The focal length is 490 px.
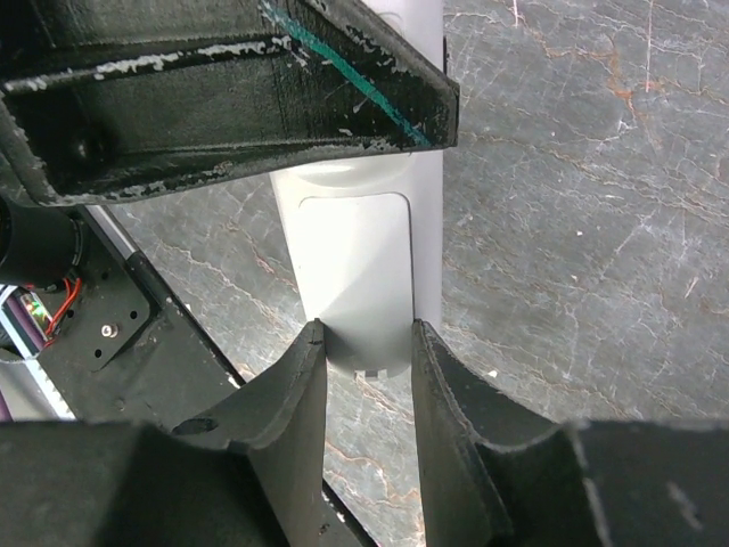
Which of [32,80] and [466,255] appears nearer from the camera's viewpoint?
[32,80]

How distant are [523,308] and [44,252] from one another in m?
0.32

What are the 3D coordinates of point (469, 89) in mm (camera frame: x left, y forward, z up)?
(-68, 313, 118)

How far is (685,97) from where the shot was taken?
0.28 metres

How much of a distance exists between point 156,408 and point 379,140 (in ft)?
1.02

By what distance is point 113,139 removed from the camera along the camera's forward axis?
0.10 m

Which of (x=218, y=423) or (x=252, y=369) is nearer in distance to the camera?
(x=218, y=423)

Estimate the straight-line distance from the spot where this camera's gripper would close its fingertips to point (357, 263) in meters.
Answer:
0.03

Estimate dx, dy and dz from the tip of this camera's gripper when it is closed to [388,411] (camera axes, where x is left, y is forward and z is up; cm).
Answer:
(-1.3, 15.6, -6.8)

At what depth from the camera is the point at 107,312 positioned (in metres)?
0.36

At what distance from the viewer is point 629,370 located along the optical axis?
0.27 meters

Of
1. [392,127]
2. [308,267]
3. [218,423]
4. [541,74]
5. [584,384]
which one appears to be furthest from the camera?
[541,74]

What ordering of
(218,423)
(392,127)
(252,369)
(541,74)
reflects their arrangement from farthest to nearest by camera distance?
1. (252,369)
2. (541,74)
3. (392,127)
4. (218,423)

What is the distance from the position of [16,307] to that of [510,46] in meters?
0.42

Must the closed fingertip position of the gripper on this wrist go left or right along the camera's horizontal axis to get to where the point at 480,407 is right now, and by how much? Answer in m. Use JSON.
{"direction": "right", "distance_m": 0.017}

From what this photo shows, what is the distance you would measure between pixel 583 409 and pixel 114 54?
27.7 centimetres

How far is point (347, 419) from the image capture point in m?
0.31

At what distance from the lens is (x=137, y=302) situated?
0.35 meters

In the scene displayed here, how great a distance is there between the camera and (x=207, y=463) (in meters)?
0.04

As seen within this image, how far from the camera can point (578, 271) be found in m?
0.28

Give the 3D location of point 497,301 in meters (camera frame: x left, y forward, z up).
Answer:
(-0.080, 0.294, -0.017)

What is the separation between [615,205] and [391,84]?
0.769ft

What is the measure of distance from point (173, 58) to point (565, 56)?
280 mm

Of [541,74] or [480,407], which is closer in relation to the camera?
[480,407]

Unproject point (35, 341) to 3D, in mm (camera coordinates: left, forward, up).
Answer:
(256, 387, -53)

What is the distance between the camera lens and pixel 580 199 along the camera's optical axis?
0.942 feet

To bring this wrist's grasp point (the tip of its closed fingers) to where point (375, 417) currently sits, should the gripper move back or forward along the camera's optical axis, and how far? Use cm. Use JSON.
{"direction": "forward", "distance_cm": 15.8}
